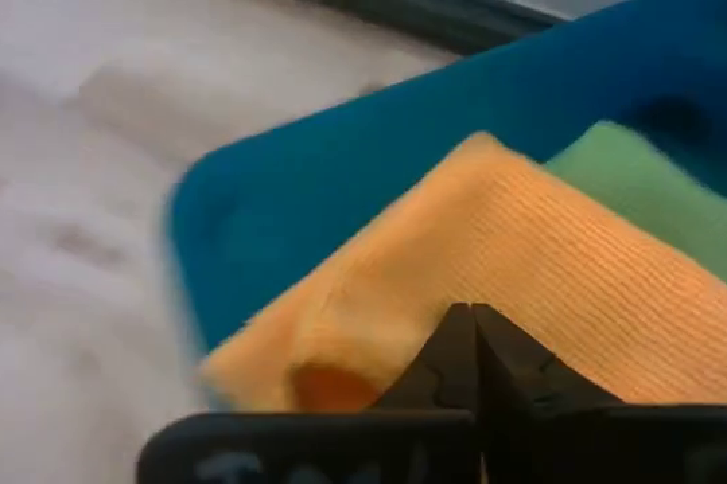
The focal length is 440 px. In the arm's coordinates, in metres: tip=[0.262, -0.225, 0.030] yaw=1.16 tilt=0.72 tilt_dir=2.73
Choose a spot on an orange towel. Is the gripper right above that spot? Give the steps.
Orange towel: at (533, 269)
Going straight down, the gripper lands at: (455, 344)
Offset right in the image ≈ 0.014 m
Offset up in the image ≈ 0.008 m
Image right, in the arm's axes = (cos(yaw), sin(yaw)) = (cos(1.16), sin(1.16)) = (0.399, 0.917)
Image up, in the arm's axes = (-sin(yaw), cos(yaw)) = (-0.917, 0.399)
Move = offset right × image right + offset up × image up = 0.014 × (0.399, 0.917) + 0.008 × (-0.917, 0.399) = (-0.002, 0.016) m
Goal = tip + move = (0.262, -0.225) + (-0.002, 0.016) = (0.260, -0.209) m
Length of the move = √((-0.002)² + 0.016²) = 0.016 m
Lined up (within 0.02 m)? 0.016 < 0.02, so yes
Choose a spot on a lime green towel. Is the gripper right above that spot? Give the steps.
Lime green towel: at (694, 230)
Going straight down, the gripper lands at: (455, 344)
Offset right in the image ≈ 0.062 m
Offset up in the image ≈ 0.024 m
Image right, in the arm's axes = (cos(yaw), sin(yaw)) = (cos(1.16), sin(1.16)) = (0.399, 0.917)
Image up, in the arm's axes = (-sin(yaw), cos(yaw)) = (-0.917, 0.399)
Move = offset right × image right + offset up × image up = 0.062 × (0.399, 0.917) + 0.024 × (-0.917, 0.399) = (0.003, 0.066) m
Goal = tip + move = (0.262, -0.225) + (0.003, 0.066) = (0.265, -0.159) m
Length of the move = √(0.003² + 0.066²) = 0.066 m
Lined up (within 0.02 m)? 0.066 ≥ 0.02, so no
